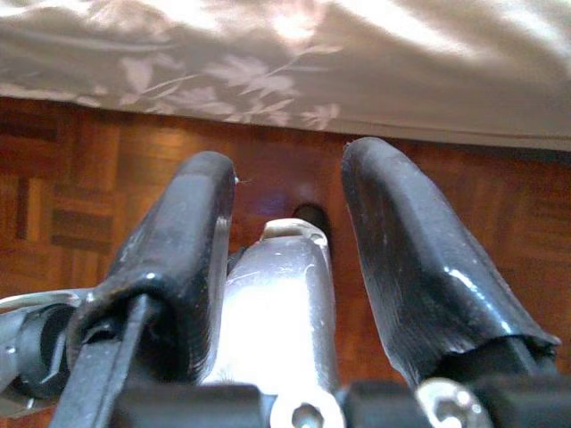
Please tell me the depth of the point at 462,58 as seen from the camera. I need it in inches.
12.1 in.
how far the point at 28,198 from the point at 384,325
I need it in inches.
33.4 in.
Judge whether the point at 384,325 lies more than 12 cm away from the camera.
No.
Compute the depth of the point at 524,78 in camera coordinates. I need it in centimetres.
32.0 cm.
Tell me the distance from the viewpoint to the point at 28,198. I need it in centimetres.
72.7 cm.
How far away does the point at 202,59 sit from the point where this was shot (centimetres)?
36.1 cm.
